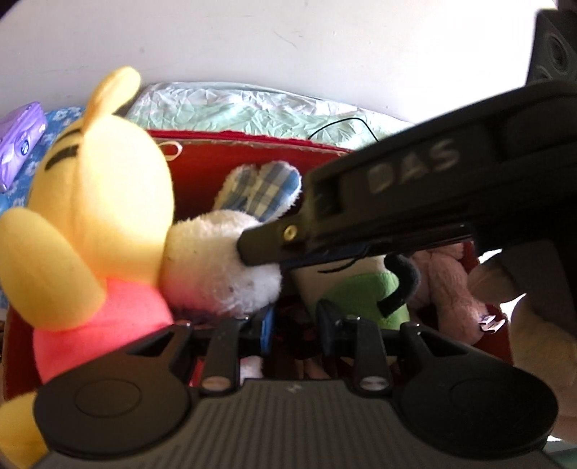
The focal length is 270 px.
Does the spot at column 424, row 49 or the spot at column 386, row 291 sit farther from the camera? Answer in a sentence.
That's the spot at column 424, row 49.
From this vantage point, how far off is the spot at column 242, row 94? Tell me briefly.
Depth: 17.7 inches.
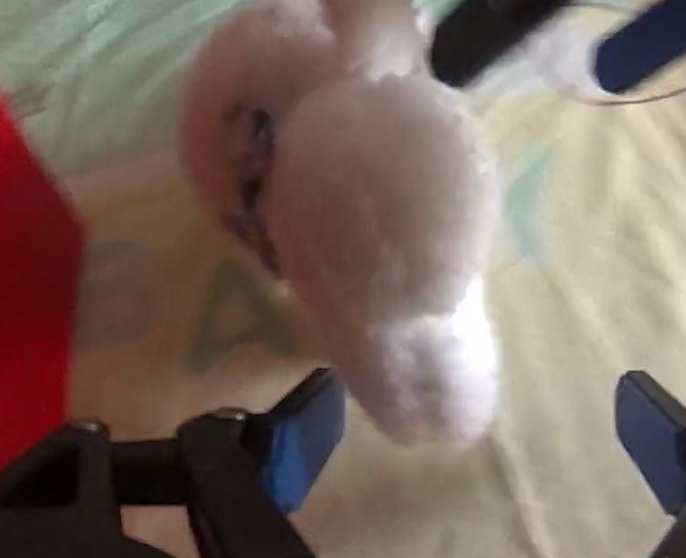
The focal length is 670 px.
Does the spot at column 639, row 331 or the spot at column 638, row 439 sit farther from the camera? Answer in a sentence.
That's the spot at column 639, row 331.
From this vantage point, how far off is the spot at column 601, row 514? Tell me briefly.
Depth: 5.9 inches.
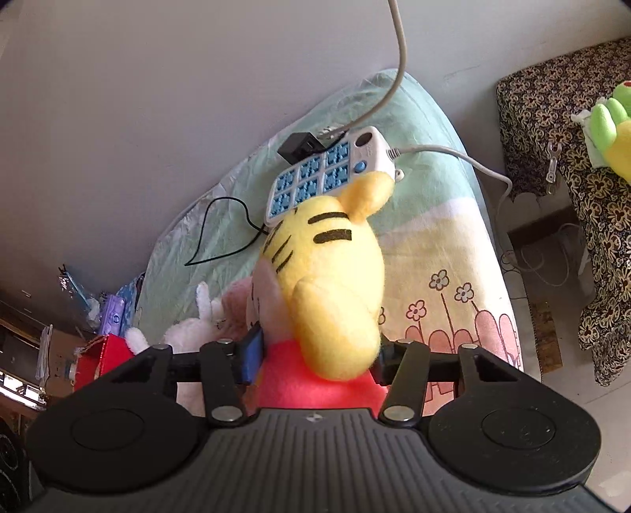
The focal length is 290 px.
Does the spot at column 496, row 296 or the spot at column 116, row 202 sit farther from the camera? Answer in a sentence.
That's the spot at column 116, row 202.
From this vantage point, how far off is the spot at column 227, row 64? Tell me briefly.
Depth: 15.9 inches.
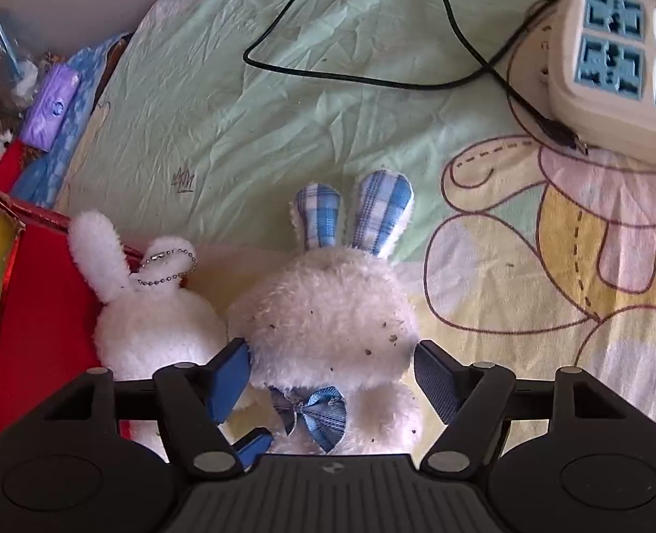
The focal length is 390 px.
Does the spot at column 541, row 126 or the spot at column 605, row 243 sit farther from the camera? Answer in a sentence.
That's the spot at column 541, row 126.
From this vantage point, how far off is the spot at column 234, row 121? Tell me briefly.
Depth: 11.3 inches.
